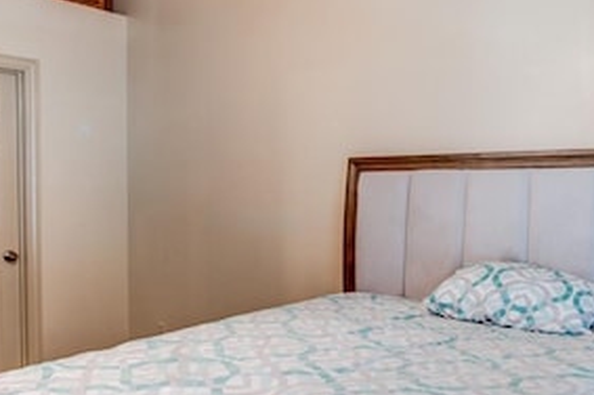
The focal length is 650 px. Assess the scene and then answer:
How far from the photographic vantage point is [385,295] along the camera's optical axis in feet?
9.29

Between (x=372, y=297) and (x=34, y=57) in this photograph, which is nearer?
(x=372, y=297)

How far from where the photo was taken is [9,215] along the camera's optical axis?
12.6 ft

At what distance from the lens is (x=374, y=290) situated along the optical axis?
291 cm

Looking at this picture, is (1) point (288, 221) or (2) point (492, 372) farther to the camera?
(1) point (288, 221)

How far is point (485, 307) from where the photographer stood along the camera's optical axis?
7.34 ft

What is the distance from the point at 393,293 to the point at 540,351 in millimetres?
1067

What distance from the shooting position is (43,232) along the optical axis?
385cm

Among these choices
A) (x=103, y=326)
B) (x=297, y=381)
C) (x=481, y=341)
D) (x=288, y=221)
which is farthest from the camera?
(x=103, y=326)

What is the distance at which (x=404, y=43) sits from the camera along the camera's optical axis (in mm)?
2951

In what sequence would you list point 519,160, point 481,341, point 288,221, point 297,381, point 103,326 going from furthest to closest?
point 103,326 > point 288,221 > point 519,160 > point 481,341 > point 297,381

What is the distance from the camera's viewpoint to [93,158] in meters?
4.06

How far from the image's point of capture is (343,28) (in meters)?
3.15

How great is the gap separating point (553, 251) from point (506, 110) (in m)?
0.63

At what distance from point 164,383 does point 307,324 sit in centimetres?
73

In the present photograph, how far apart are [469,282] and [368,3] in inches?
57.3

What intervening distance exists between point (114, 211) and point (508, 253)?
2.55m

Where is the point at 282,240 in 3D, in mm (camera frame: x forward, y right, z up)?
(3416, -60, -226)

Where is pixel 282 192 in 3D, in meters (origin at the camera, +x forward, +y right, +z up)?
(3.41, -0.06, 0.03)

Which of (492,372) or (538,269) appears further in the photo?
(538,269)

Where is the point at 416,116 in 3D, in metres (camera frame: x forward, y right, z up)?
(2.93, 0.56, 0.37)

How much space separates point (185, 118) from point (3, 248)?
123cm

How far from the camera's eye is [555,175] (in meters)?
2.44
